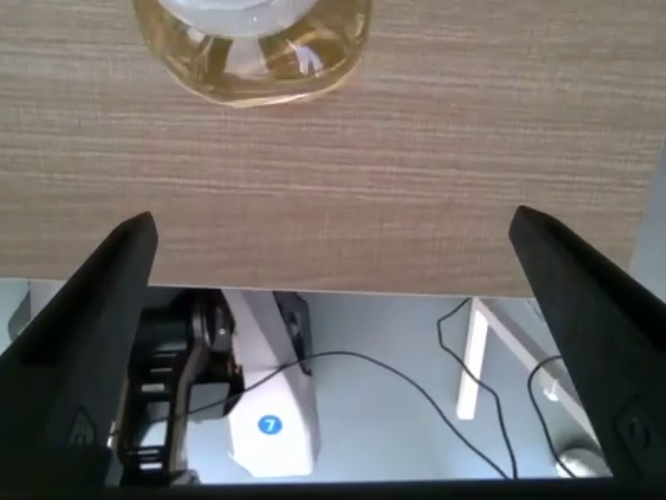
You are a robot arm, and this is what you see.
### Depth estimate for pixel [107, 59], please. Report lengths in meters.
About 0.230 m.

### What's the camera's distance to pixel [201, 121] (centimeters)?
About 24.2 cm.

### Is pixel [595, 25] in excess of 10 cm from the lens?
Yep.

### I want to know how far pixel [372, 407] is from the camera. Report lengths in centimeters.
About 119.0 cm.

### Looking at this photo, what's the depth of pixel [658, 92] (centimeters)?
About 25.5 cm.

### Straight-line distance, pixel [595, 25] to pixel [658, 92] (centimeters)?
About 5.0 cm.

